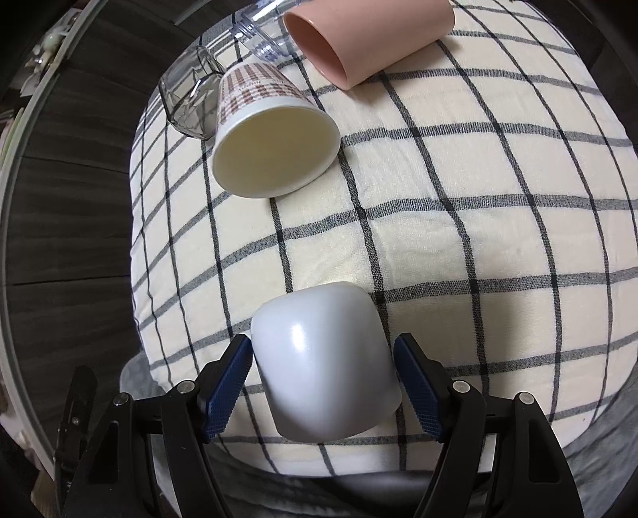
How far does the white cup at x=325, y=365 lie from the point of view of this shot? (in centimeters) About 9 cm from the camera.
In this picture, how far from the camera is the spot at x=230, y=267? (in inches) Depth: 7 in.
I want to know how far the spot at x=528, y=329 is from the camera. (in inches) 4 in or so.
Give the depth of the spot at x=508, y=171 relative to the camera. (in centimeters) The camera is 11 cm from the spot at x=508, y=171.
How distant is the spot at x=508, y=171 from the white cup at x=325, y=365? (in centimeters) Estimated: 15 cm.
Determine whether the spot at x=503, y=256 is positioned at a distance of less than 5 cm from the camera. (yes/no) no
